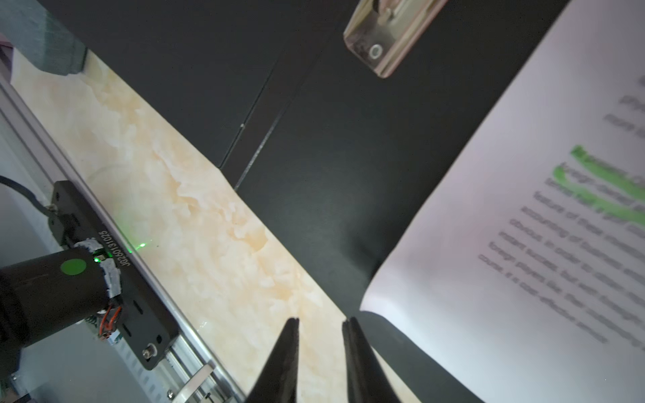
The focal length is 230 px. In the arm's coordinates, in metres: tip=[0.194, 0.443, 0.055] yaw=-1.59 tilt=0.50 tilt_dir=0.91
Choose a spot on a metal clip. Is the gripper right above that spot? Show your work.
Metal clip: pixel (386, 26)
Going straight down, the gripper lands at: (347, 280)
Offset right in the picture ≈ 0.017 m
Offset up in the picture ≈ 0.121 m
Picture right, in the arm's axes = (cos(yaw), sin(yaw)) = (cos(-1.59), sin(-1.59)) = (-0.019, -1.000)
Picture up, in the arm's axes = (-sin(yaw), cos(yaw)) = (1.000, -0.019)
Move = offset right × picture right + offset up × picture up = 0.017 × (-0.019, -1.000) + 0.121 × (1.000, -0.019) = (0.121, -0.019) m
Target = tip + move = (0.194, 0.443) + (0.121, -0.019) = (0.315, 0.424) m
Length of the move = √(0.121² + (-0.019)²) = 0.122 m
Lined up (within 0.02 m)? 0.122 ≥ 0.02, so no
